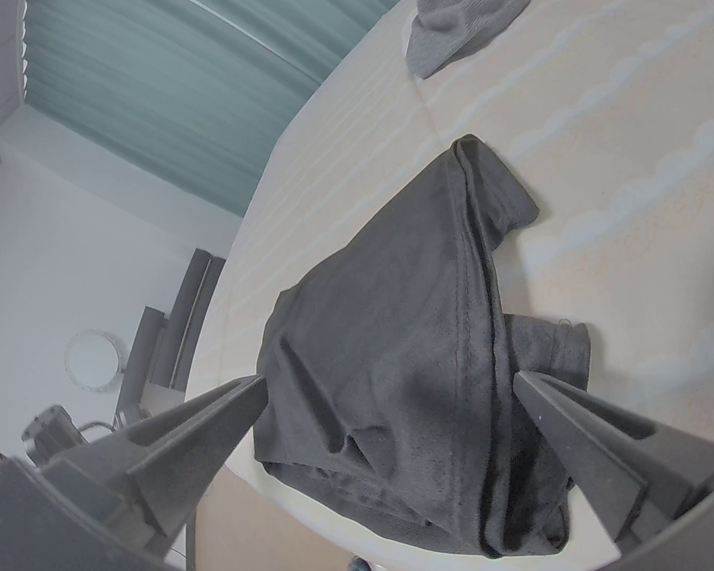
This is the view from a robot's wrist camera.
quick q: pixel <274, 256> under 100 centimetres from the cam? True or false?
True.
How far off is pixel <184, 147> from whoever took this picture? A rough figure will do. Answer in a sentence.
Seen from the camera, pixel <184, 147> lies at a depth of 182 centimetres.
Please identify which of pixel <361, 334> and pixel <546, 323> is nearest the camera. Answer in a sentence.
Of the two, pixel <361, 334> and pixel <546, 323>, the one nearest the camera is pixel <546, 323>.
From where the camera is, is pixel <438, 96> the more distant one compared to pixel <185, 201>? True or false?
False.
